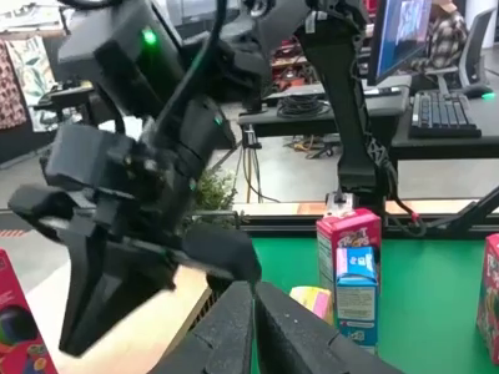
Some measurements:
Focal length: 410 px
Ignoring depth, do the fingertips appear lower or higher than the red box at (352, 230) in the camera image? lower
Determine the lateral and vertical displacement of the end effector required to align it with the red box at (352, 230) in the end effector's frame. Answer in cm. right: 16.4; down: 12.3
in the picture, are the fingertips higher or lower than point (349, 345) higher
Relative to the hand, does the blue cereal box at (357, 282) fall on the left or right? right
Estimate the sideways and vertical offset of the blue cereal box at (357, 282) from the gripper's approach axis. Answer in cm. right: 13.0; down: 13.3
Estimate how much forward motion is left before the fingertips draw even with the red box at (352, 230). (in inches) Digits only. 15.4
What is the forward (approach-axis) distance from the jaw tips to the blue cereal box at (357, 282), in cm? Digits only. 26.4
